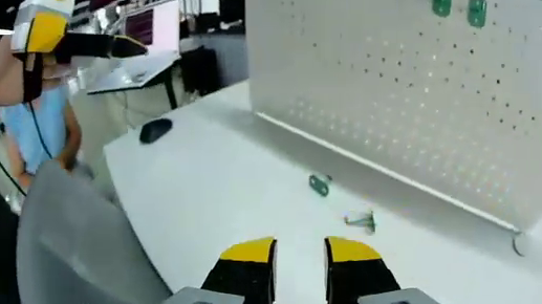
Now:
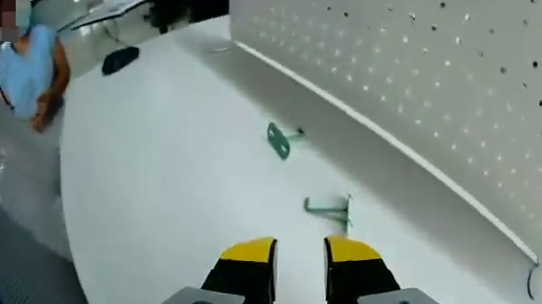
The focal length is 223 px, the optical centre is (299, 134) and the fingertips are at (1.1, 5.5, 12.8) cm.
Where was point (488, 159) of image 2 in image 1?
[466, 177]
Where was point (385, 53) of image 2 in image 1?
[377, 119]
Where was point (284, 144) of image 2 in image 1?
[324, 187]
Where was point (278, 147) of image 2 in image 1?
[319, 189]
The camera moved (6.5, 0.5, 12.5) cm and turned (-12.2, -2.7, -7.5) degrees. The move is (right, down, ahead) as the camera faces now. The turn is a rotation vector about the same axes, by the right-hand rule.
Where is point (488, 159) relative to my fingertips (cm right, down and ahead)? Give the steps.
Same point in image 1: (466, 177)
Lens distortion: too large to triangulate
Depth ≈ 17.4 cm
Right of the camera ≈ 20.2 cm
Down from the camera ≈ 2.7 cm
Offset = (right, down, depth) - fingertips = (20.2, 2.7, 17.4) - (1.1, 5.5, 12.8) = (19.1, -2.8, 4.6) cm
Between the fingers? no
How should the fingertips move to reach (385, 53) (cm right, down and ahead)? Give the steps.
Same point in image 1: (377, 119)
Lens distortion: too large to triangulate
Depth ≈ 21.8 cm
Right of the camera ≈ 9.3 cm
Down from the camera ≈ -8.8 cm
Offset = (right, down, depth) - fingertips = (9.3, -8.8, 21.8) - (1.1, 5.5, 12.8) = (8.2, -14.3, 9.0) cm
Between the fingers? no
